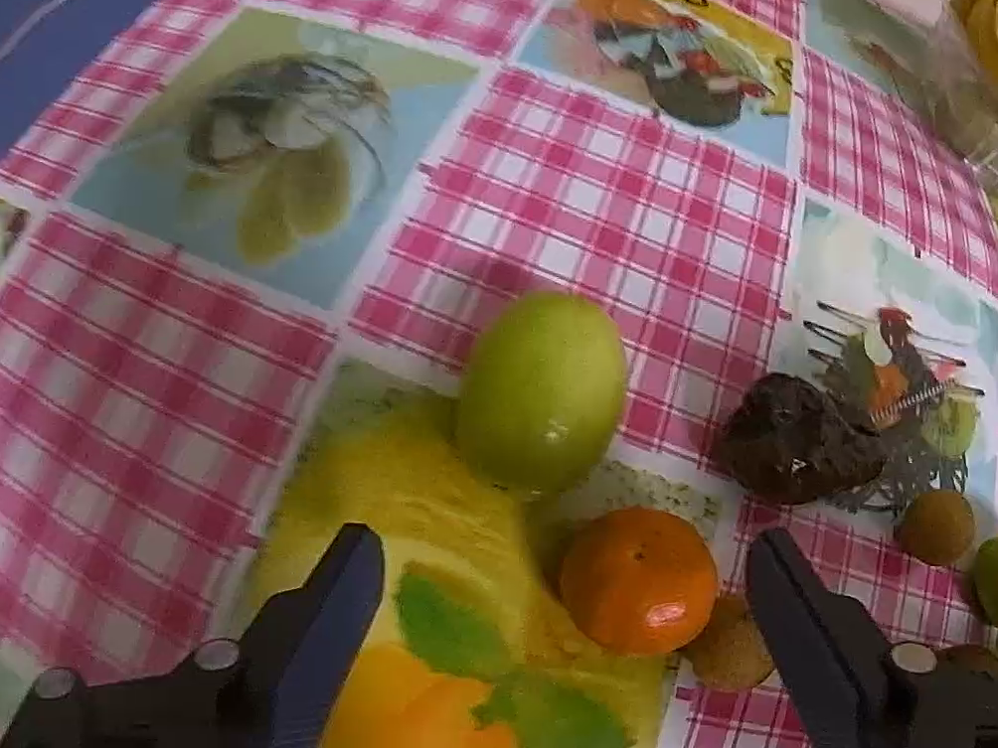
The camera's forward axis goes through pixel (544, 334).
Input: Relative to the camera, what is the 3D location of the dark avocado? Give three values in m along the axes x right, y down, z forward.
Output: (0.062, 0.021, 0.146)
